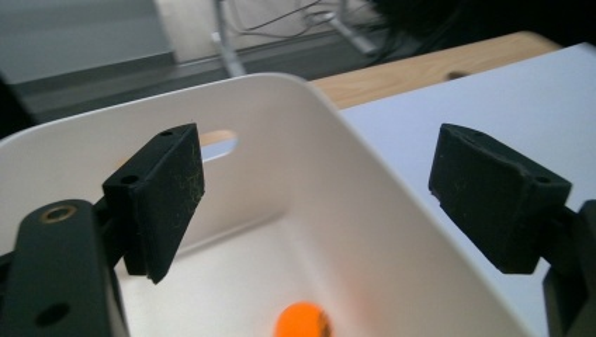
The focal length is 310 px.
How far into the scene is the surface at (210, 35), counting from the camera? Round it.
About 76 inches.
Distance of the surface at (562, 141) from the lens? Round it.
About 15 inches.
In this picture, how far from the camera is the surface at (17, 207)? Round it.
About 7 inches.
